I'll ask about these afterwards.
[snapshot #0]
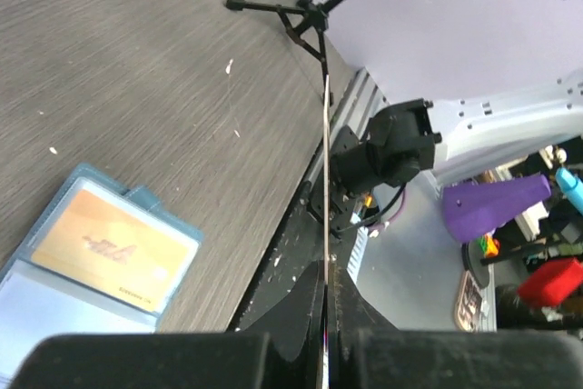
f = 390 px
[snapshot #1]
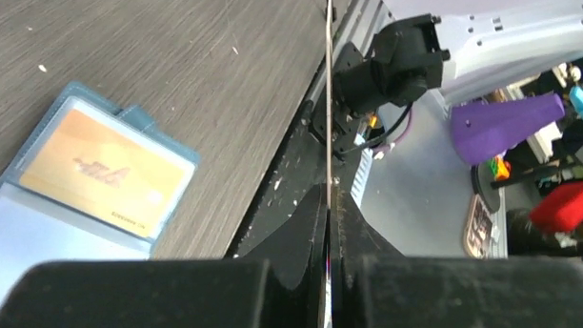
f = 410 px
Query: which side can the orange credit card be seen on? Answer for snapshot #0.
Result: left
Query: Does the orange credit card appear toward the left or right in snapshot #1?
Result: left
